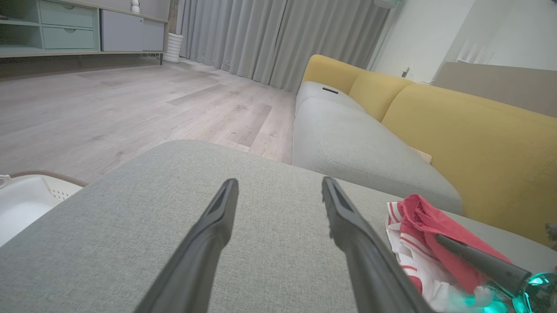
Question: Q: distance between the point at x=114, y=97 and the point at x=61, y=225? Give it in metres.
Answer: 1.56 m

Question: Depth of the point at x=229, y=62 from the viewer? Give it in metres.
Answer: 3.51 m

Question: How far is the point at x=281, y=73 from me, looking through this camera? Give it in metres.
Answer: 3.54 m

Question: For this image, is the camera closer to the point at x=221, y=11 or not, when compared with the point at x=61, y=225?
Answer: No

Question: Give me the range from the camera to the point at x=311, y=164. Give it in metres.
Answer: 0.72 m

